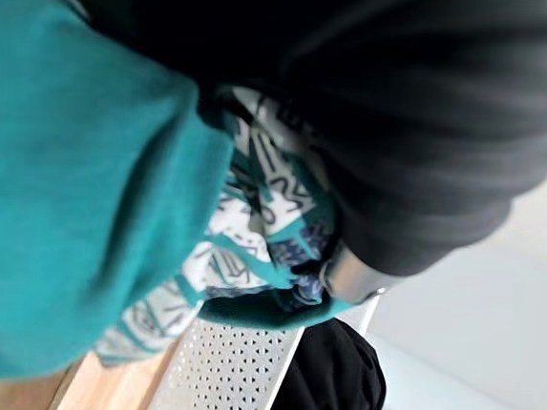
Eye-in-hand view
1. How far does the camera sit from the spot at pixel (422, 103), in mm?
61 mm
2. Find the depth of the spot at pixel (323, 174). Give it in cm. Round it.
8 cm
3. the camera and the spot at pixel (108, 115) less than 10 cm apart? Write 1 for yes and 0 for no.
1
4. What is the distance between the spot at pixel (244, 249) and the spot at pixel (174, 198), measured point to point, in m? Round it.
0.03 m
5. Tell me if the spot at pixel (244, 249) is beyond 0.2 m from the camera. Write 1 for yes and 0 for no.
0
